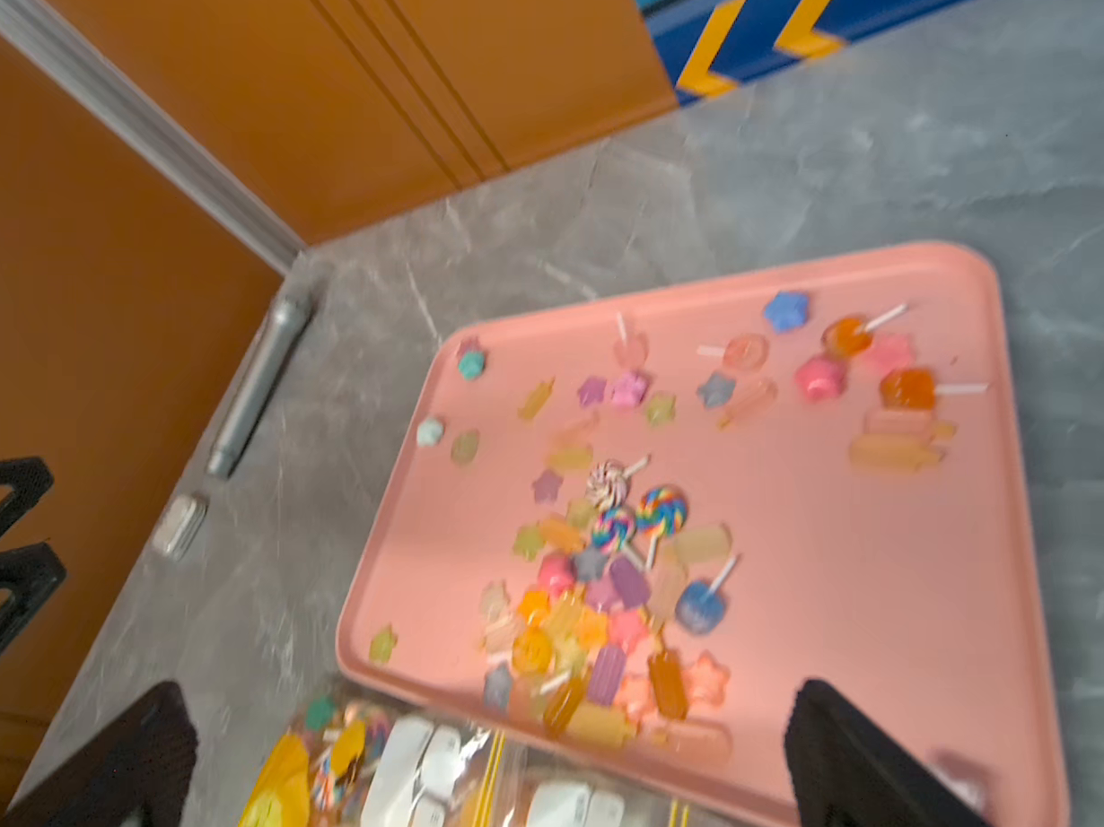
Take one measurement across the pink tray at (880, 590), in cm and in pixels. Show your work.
Physical span: about 39.0 cm
Opposite edges: (338, 643), (1032, 548)
Span in pixels = sqrt((1032 - 338)^2 + (643 - 548)^2) = 700 px
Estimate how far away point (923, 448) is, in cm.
27.9
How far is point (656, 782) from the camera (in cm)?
26.7
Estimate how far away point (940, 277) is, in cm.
31.5
